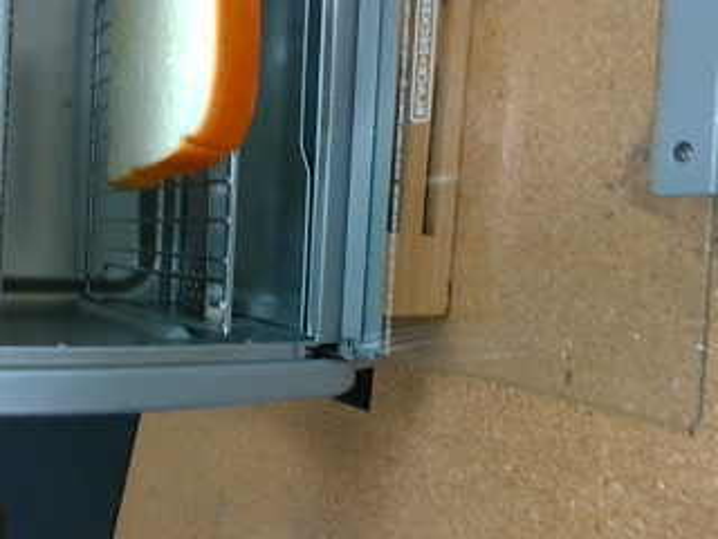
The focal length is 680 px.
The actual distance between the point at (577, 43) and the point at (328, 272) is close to 16 centimeters.
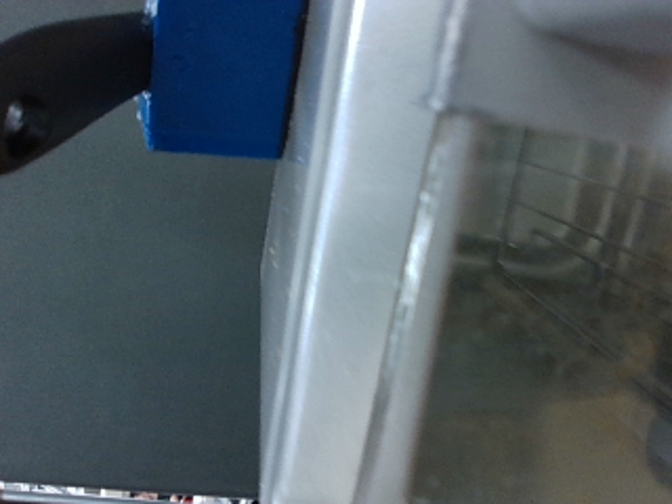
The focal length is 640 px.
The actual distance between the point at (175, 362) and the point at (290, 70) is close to 45 centimeters.
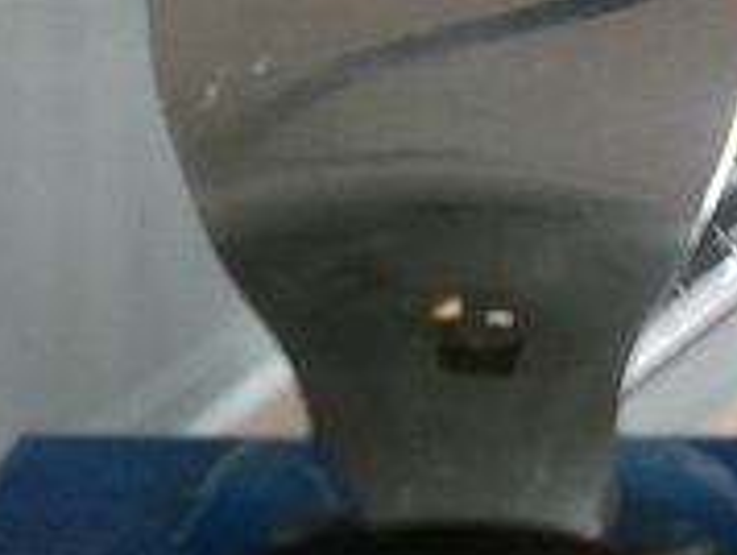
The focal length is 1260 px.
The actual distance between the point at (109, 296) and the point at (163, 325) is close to 1 centimeter.
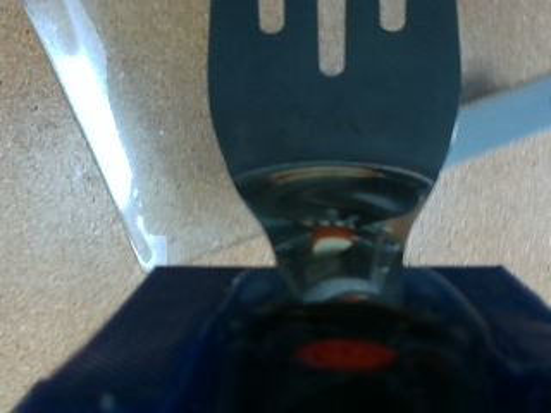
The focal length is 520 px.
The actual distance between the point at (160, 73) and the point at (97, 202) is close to 7 centimeters.
